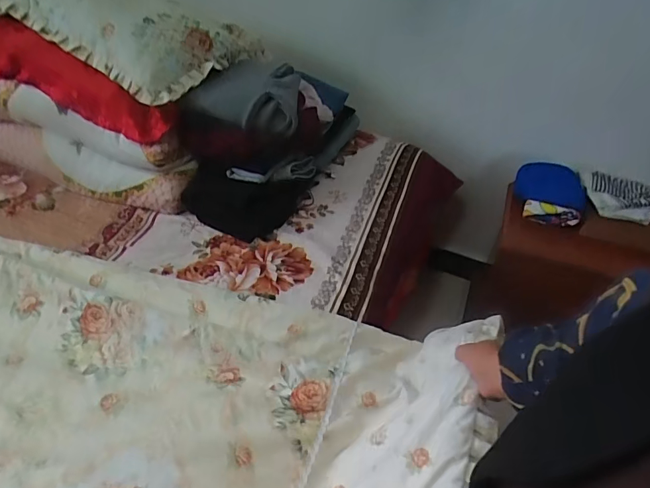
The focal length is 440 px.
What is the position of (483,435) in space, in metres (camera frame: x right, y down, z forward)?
(0.194, 0.234, 0.540)

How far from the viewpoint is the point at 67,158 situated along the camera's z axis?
100.8 cm

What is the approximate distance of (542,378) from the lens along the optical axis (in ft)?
1.508

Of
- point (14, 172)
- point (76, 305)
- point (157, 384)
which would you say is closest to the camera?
point (157, 384)

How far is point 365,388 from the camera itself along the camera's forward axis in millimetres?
686

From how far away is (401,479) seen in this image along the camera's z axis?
0.546 meters

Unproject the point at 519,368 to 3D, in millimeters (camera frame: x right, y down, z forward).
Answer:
(214, 137, 485)

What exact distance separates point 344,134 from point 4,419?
3.374ft

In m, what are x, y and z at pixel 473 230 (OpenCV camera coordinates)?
(0.527, -0.048, 1.565)

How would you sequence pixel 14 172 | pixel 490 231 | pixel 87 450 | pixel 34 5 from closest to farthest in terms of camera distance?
pixel 87 450, pixel 34 5, pixel 14 172, pixel 490 231

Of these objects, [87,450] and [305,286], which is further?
[305,286]

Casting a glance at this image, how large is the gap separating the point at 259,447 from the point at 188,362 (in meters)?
0.187

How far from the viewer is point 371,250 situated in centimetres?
96.0

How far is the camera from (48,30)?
919 millimetres

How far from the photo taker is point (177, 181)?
955mm

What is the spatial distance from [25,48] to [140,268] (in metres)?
0.568

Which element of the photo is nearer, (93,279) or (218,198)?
(93,279)

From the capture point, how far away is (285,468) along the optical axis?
2.054 feet

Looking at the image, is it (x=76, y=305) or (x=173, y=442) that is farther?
(x=76, y=305)

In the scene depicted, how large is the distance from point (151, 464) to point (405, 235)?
1.019 m

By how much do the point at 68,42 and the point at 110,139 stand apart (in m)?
0.217

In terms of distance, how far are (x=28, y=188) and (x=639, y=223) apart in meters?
1.505

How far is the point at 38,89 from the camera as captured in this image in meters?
0.947
